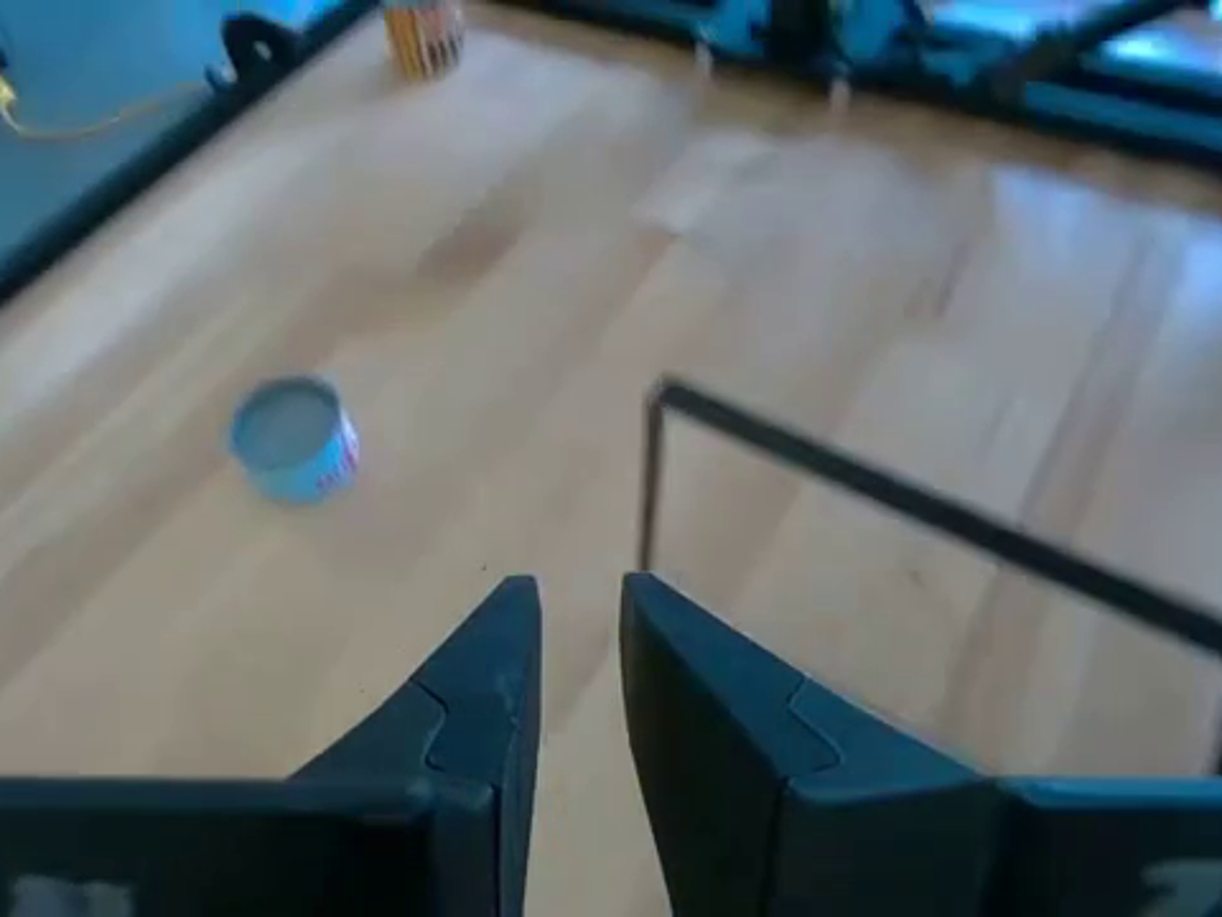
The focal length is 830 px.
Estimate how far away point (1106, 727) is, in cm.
33.9
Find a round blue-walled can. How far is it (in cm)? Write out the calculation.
Location: (296, 447)
Endpoints: (266, 383), (322, 497)
Size in the image = √((322 − 266)² + (497 − 383)²) = 127 px
Physical size ≈ 7.4 cm
Distance from the camera = focal length × physical size ÷ size in the image = 830 × 7.4 ÷ 127 = 48.4 cm
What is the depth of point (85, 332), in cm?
55.5
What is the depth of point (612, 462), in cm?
44.4
